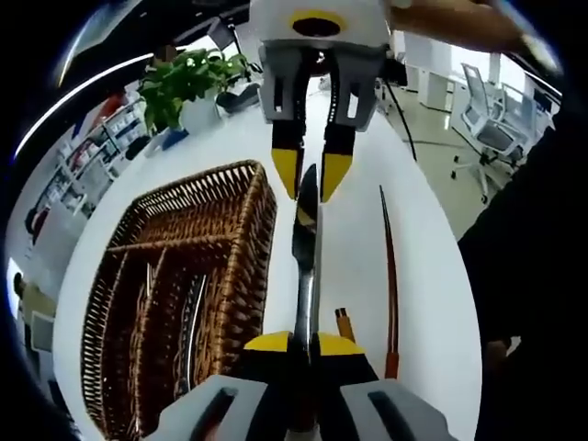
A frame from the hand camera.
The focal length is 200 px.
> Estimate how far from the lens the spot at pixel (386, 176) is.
Along the camera's viewing axis, the spot at pixel (386, 176) is 21.3 cm out.
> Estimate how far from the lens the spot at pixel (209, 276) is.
Along the camera's viewing axis, the spot at pixel (209, 276) is 16.8 cm out.
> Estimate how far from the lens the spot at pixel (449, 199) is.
Along the camera's viewing axis, the spot at pixel (449, 199) is 105.7 cm out.
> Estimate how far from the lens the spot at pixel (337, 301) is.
Along the camera's viewing axis, the spot at pixel (337, 301) is 14.2 cm out.
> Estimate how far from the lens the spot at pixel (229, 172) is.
Along the camera's viewing axis, the spot at pixel (229, 172) is 19.8 cm out.
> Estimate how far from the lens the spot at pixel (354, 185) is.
Along the camera's viewing axis, the spot at pixel (354, 185) is 21.2 cm out.
